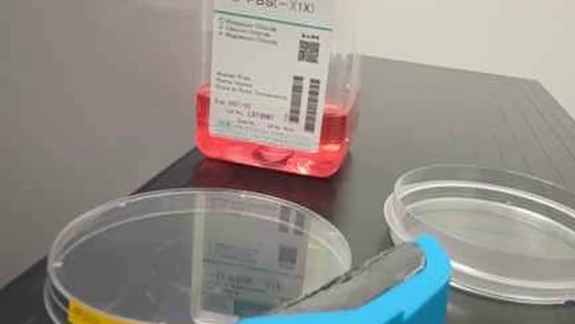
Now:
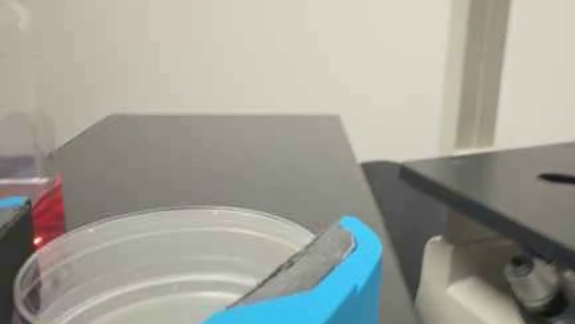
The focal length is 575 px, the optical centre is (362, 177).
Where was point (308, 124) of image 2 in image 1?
[512, 83]
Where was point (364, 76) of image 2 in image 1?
[540, 50]
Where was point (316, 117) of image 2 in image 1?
[517, 78]
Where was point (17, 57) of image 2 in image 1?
out of view
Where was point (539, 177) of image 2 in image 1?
out of view
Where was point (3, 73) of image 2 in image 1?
out of view
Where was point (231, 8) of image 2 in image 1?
out of view
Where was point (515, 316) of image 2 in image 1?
out of view
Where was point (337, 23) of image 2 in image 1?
out of view
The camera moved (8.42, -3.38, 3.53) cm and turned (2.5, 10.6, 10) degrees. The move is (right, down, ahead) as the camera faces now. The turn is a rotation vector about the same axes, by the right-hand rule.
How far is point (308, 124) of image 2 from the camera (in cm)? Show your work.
In image 1: (512, 83)
Lens distortion: small
With the camera's turn undone = (512, 83) rotated by (-2.5, -10.6, -10) degrees = (387, 96)
Parallax in x = 387 − 308 = 79 px
Pixels from centre = 387 − 362 = 25 px
Depth = (focal length × move right − pixels from centre × move ahead) ÷ parallax = (575 × 8.42 − 25 × 3.53) ÷ 79 = (4841.5 − 88.25) ÷ 79 = 4753.25 ÷ 79 = 60.2 cm
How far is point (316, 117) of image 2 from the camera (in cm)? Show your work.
In image 1: (517, 78)
Lens distortion: small
With the camera's turn undone = (517, 78) rotated by (-2.5, -10.6, -10) degrees = (390, 91)
Parallax in x = 390 − 316 = 74 px
Pixels from centre = 390 − 362 = 28 px
Depth = (focal length × move right − pixels from centre × move ahead) ÷ parallax = (575 × 8.42 − 28 × 3.53) ÷ 74 = (4841.5 − 98.84) ÷ 74 = 4742.66 ÷ 74 = 64.1 cm
